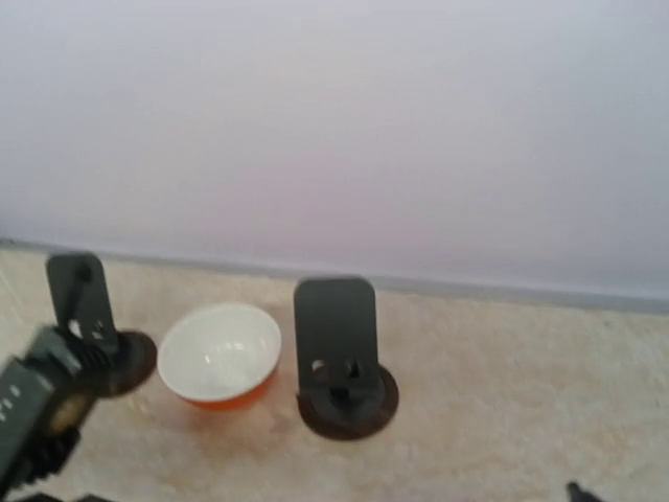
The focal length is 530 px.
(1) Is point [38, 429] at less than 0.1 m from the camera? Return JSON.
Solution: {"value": false}
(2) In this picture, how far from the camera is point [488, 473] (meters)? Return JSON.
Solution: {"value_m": 0.41}
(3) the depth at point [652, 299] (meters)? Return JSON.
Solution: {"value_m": 0.55}
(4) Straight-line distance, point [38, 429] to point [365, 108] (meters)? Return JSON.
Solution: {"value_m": 0.44}
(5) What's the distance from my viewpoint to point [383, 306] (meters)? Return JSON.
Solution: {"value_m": 0.59}
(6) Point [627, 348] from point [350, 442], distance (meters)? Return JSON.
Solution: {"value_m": 0.30}
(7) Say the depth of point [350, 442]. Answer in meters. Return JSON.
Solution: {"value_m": 0.45}
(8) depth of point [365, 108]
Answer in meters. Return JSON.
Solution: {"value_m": 0.52}
